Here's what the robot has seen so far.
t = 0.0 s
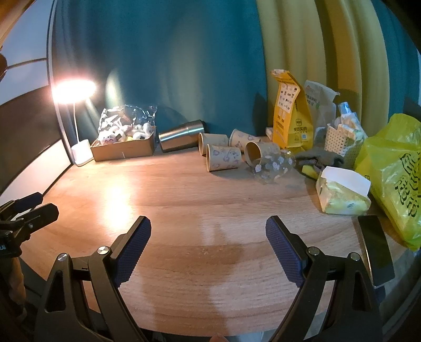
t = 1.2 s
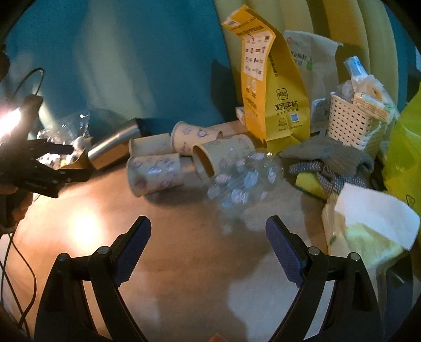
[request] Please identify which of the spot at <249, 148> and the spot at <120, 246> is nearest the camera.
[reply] the spot at <120, 246>
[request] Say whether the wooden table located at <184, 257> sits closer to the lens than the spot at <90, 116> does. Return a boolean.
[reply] true
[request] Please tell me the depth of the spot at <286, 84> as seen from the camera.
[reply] 201 millimeters
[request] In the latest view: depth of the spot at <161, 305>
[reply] 132 millimeters
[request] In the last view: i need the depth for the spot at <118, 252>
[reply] 69 millimeters
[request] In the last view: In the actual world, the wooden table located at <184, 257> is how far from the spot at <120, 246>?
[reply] 123 millimeters
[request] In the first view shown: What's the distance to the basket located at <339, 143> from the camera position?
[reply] 323 millimeters
